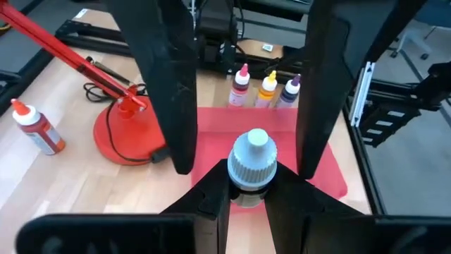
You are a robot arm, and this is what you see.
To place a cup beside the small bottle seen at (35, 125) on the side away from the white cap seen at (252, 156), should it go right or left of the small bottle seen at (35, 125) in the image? left
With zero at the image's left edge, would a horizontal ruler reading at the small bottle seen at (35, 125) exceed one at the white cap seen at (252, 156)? no
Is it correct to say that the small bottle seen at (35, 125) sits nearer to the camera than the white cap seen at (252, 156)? no
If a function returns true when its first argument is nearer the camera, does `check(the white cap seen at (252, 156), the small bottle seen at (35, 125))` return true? yes
